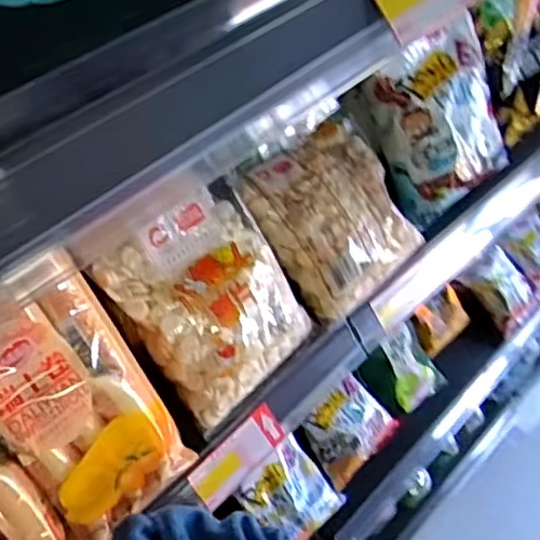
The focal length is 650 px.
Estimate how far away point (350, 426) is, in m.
1.103
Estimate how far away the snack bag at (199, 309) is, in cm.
54.6
